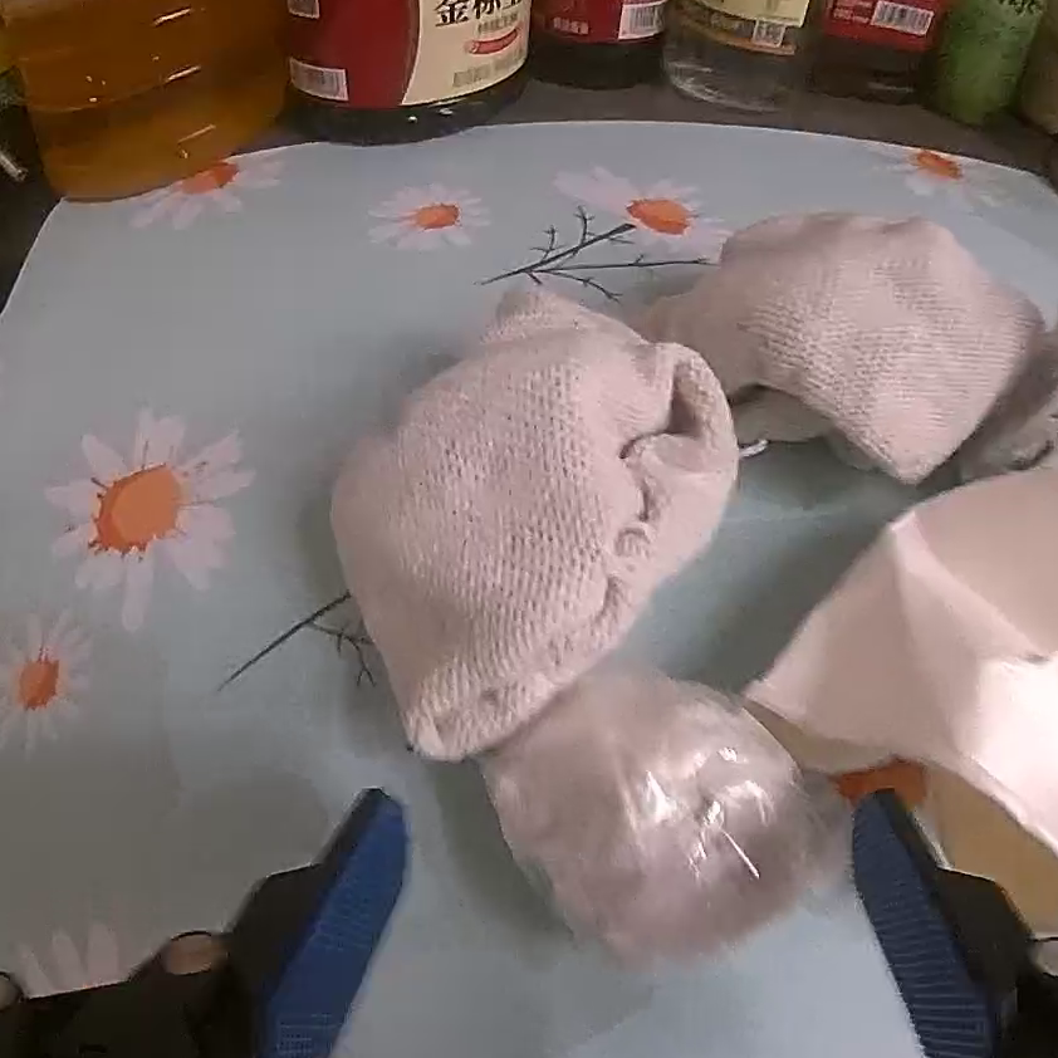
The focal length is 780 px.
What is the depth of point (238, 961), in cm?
7.1
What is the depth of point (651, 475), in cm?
13.1
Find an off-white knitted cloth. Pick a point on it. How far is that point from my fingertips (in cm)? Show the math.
Where the fingertips would meet: at (635, 809), depth ≈ 13.1 cm
Off-white knitted cloth: at (532, 495), depth ≈ 12.2 cm
Forward = object depth - fingertip depth = 12.2 - 13.1 = -0.9 cm
Right of the fingertips ≈ -1.6 cm
Down from the fingertips ≈ -5.2 cm
Straight-line distance = √(forward² + right² + down²) = √((-0.9)² + (-1.6)² + (-5.2)²) = 5.5 cm
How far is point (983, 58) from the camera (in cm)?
28.2
